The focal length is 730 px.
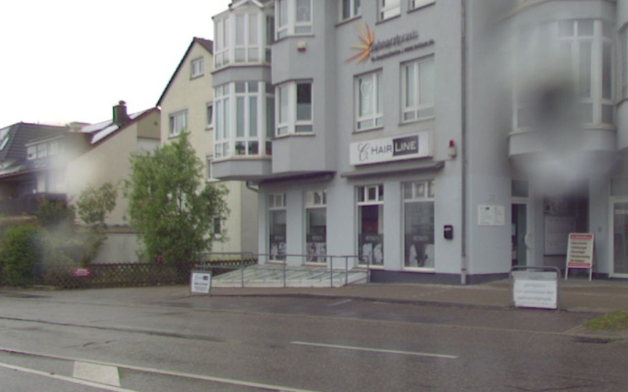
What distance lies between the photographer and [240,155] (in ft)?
87.8

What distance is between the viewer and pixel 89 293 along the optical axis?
27783 millimetres

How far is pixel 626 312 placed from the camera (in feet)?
41.2

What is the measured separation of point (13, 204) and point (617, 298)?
48.1 meters

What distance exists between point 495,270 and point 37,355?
37.6ft

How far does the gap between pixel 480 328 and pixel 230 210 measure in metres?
24.5

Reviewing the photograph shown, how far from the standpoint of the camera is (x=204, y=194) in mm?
31408

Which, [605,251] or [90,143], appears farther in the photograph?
[90,143]

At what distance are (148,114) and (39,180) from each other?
27.6 feet

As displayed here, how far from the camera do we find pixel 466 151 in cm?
1812

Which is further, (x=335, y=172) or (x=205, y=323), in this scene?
(x=335, y=172)

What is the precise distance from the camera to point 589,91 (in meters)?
17.0

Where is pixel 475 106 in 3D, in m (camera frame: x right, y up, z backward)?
(4.06, 2.18, -18.13)

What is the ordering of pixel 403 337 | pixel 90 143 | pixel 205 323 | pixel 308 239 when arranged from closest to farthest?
pixel 403 337
pixel 205 323
pixel 308 239
pixel 90 143

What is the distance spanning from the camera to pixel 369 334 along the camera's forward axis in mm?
12168

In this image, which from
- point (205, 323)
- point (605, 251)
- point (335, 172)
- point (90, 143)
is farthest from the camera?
point (90, 143)

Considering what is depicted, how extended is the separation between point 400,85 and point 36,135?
51.0 meters

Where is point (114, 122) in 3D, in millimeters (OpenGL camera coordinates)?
(-13716, 4929, -52040)

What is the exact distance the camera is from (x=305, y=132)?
22834 millimetres

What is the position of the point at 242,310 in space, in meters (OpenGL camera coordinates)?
(-1.67, -2.65, -17.34)

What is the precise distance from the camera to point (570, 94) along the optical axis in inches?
669

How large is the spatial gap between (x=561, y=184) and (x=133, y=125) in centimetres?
3508

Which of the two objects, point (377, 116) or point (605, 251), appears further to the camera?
point (377, 116)
